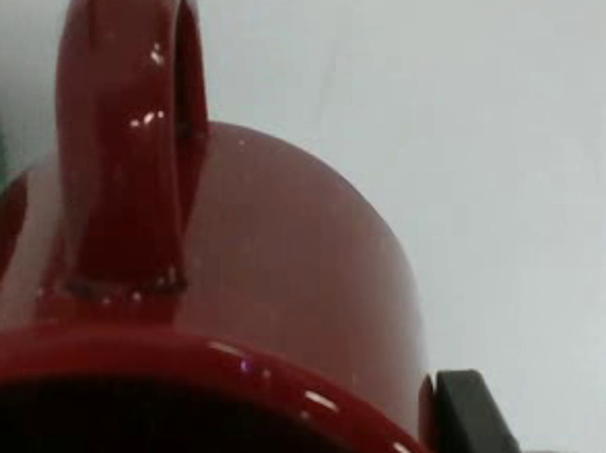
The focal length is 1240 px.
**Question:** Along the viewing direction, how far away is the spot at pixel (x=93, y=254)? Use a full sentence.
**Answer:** The depth of the spot at pixel (x=93, y=254) is 13.7 cm.

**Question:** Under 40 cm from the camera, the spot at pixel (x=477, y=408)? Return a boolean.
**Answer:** true

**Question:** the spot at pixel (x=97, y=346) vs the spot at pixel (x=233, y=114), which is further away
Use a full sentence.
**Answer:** Of the spot at pixel (x=97, y=346) and the spot at pixel (x=233, y=114), the more remote from the camera is the spot at pixel (x=233, y=114).

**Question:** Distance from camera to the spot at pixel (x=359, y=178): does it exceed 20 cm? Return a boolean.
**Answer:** true

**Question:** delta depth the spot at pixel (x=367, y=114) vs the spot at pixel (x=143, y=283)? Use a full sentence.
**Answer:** Behind the spot at pixel (x=143, y=283), at a greater camera distance, sits the spot at pixel (x=367, y=114), by 21.5 cm.

